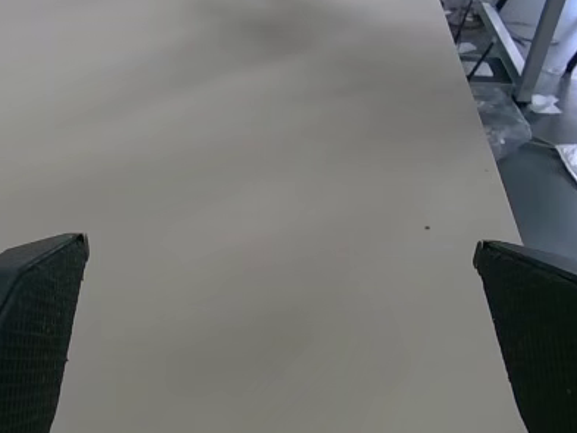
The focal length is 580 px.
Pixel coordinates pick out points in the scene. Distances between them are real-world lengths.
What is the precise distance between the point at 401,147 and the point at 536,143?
134.1 centimetres

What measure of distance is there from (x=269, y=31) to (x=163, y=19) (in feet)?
0.25

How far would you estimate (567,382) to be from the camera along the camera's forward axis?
0.08 meters

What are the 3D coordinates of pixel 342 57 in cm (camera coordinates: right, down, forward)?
(3.1, -9.2, 33.9)

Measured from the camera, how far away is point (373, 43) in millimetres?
351

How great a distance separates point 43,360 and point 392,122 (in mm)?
233

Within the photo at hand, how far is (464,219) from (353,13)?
208mm

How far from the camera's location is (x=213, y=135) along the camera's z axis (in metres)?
0.28

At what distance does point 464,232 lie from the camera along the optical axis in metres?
0.22

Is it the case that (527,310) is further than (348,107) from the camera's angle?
No

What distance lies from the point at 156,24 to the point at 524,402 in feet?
1.17

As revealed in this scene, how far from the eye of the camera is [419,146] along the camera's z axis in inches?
10.60

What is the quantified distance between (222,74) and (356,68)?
0.245 ft

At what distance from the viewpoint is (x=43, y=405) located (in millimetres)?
77

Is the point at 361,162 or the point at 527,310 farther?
the point at 361,162

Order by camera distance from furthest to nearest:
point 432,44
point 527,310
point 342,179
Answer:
point 432,44, point 342,179, point 527,310

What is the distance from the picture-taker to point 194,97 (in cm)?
30.5

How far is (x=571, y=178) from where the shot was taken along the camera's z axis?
1372 millimetres

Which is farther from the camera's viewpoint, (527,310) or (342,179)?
(342,179)

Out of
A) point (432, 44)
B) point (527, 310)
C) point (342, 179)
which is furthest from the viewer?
point (432, 44)

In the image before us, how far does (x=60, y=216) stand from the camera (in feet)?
0.76

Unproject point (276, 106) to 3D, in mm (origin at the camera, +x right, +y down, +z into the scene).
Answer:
(-6, -56, 297)

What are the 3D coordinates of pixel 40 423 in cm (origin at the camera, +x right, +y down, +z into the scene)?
(-3.4, 2.8, 7.6)
